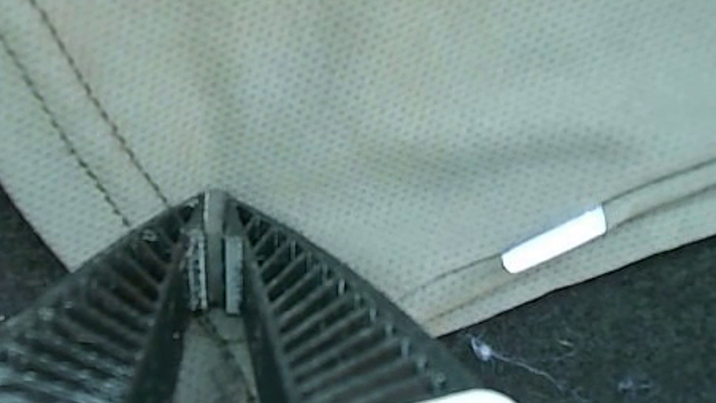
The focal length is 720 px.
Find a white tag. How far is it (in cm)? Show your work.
Position in the image: (554, 238)
Edge pixels: (503, 266), (605, 218)
Apparent span = √((605 − 503)² + (266 − 218)²) = 113 px
Real span ≈ 2.4 cm
Distance = focal length × real span / apparent span = 720 × 2.4 / 113 = 15.3 cm
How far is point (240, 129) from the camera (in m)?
0.140
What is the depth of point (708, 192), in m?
0.157
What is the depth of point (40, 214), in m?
0.139
